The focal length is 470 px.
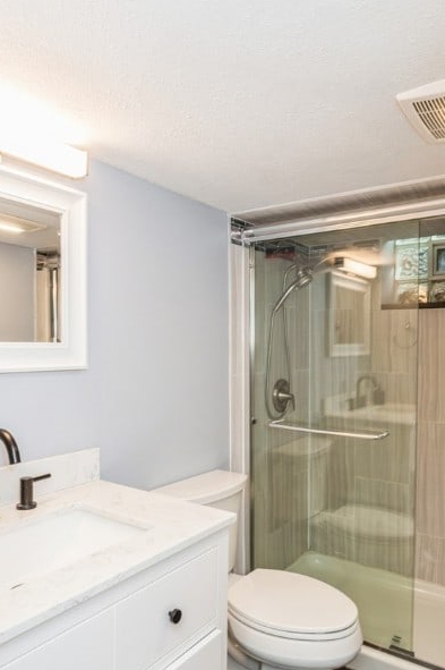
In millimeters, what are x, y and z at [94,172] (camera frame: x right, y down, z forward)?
(-439, -556, 1696)

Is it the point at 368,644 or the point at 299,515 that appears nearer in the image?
the point at 368,644

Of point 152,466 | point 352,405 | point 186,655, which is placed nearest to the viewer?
point 186,655

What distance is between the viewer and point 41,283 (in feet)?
4.96

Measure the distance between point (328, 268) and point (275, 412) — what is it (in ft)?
2.63

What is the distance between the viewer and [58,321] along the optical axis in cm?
156

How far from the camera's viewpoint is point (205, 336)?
2.19 metres

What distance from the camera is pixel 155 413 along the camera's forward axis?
1.91m

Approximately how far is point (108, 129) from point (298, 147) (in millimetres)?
605

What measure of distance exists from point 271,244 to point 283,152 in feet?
2.66

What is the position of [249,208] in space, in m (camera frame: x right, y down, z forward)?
(0.13, -0.59, 2.26)

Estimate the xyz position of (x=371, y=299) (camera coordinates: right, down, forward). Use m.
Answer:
(0.71, -0.17, 2.24)

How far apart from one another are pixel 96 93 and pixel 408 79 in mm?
790

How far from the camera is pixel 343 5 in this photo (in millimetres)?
951

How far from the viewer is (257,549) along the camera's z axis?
7.95 feet

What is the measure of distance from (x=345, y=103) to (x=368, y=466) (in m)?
1.68

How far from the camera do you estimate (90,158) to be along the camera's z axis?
169 centimetres

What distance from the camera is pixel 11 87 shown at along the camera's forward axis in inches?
50.8

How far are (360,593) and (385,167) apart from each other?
6.32 feet

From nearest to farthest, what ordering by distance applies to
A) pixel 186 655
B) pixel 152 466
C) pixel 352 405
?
1. pixel 186 655
2. pixel 152 466
3. pixel 352 405

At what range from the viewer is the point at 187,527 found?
3.86ft

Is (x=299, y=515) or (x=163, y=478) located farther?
(x=299, y=515)

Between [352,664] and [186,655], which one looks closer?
[186,655]
